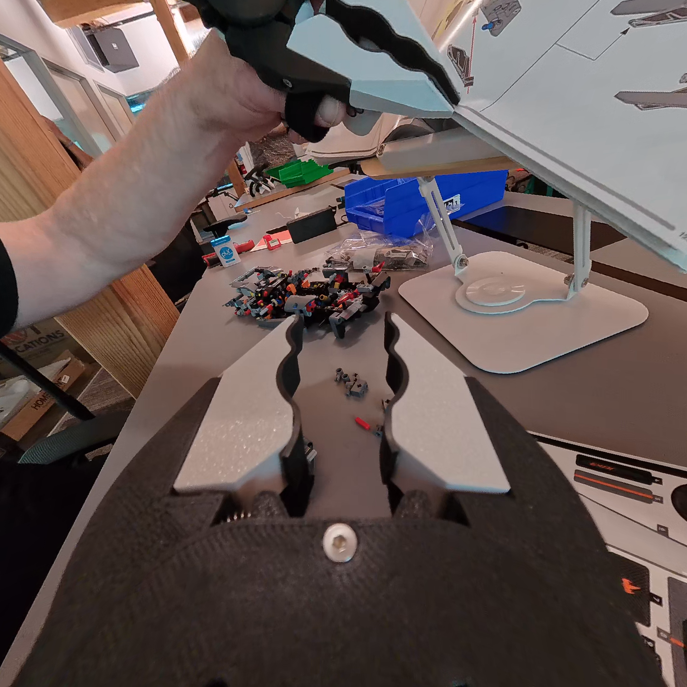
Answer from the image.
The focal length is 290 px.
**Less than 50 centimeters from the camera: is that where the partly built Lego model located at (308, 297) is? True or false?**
true

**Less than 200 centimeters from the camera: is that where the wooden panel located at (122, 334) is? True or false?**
true

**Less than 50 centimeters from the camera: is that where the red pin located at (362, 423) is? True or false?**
true

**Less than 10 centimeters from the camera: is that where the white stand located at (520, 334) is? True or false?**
false

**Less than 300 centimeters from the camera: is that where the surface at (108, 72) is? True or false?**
false

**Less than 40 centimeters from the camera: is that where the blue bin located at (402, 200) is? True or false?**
false

